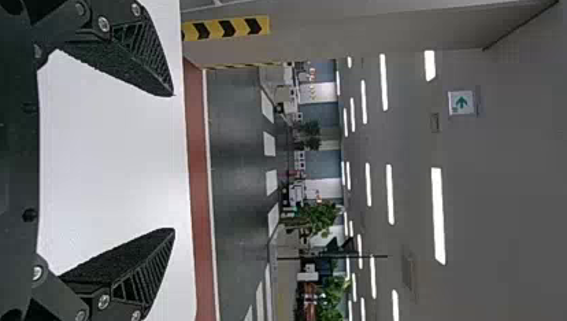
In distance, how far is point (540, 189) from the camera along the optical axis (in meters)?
2.115

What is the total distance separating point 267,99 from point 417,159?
4.149 metres

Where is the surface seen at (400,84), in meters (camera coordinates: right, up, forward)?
(2.082, 1.351, 5.236)

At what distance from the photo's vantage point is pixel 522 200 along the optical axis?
2302mm

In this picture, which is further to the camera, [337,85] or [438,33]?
[337,85]

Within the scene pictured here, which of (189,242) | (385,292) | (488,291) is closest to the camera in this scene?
(189,242)

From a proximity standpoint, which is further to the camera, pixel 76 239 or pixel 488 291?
pixel 488 291

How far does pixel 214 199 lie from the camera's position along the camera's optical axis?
3.197m

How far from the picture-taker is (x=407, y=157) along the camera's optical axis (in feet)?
16.598

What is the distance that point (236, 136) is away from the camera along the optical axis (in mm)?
4298

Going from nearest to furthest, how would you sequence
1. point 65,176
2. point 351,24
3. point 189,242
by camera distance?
point 65,176
point 189,242
point 351,24

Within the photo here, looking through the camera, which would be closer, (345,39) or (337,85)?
(345,39)

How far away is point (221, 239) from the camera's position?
3.330 meters

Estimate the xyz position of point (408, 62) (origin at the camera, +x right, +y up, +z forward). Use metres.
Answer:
(2.020, 1.579, 4.740)

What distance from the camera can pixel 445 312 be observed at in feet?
12.635

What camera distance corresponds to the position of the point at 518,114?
7.522ft

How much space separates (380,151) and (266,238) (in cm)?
332.1

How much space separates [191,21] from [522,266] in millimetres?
3198

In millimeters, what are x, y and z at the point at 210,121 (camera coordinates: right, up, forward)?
(-786, 420, 3213)

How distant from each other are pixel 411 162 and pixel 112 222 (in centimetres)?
505.5

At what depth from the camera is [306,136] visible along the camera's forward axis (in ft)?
32.157

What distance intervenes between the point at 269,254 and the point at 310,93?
17.954 feet

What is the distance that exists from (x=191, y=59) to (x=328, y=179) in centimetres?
764.1
